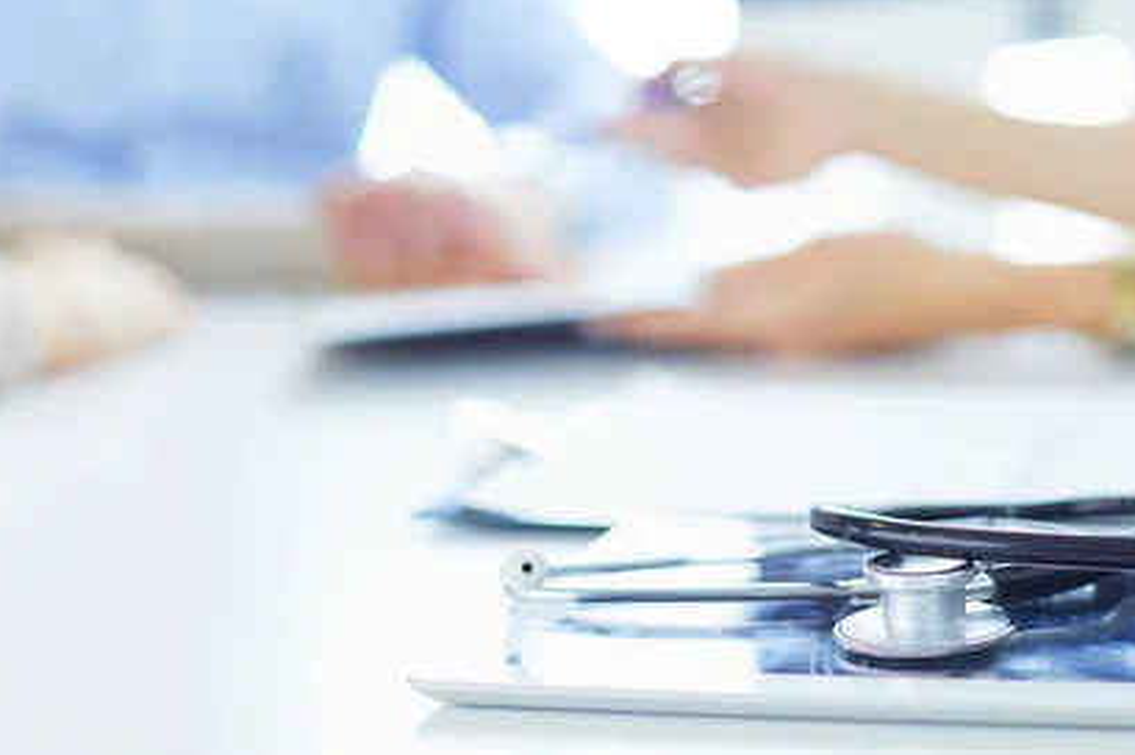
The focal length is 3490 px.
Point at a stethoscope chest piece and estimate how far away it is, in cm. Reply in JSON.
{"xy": [922, 612], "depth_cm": 89.0}
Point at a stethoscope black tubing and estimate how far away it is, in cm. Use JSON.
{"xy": [1072, 548], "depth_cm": 88.7}
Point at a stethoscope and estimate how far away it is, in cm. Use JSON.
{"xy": [947, 564], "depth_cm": 89.3}
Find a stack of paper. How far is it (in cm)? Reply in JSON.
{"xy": [961, 453], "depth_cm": 116.5}
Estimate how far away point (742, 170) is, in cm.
158.8
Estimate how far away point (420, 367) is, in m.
1.508
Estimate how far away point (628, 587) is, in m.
0.953
